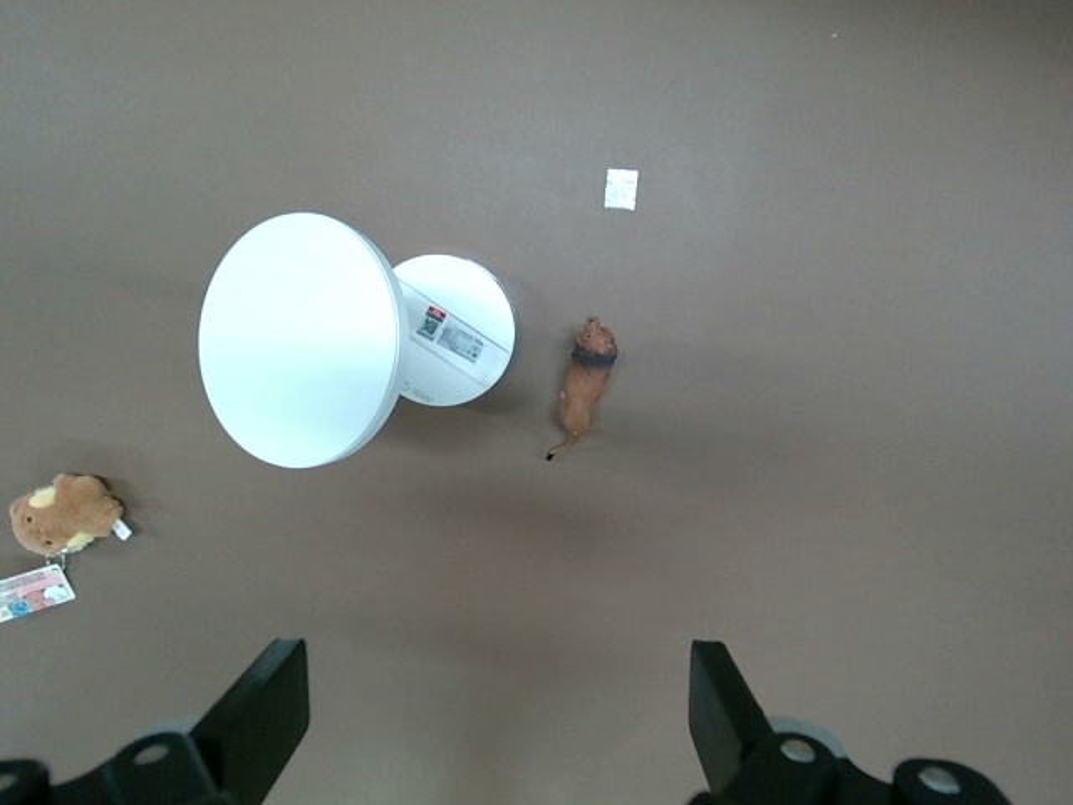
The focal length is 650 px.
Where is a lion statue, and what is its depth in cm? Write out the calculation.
Location: (585, 378)
Opposite edges: (561, 385), (601, 397)
Size in the image = √((601 − 561)² + (397 − 385)²) = 42 px
Real size ≈ 3.2 cm
Depth = focal length × real size / size in the image = 650 × 3.2 / 42 = 49.5 cm
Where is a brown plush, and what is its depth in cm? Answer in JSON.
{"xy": [66, 510], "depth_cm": 54.6}
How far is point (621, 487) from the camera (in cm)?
56.4
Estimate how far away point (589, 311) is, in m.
0.533
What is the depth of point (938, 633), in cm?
58.7
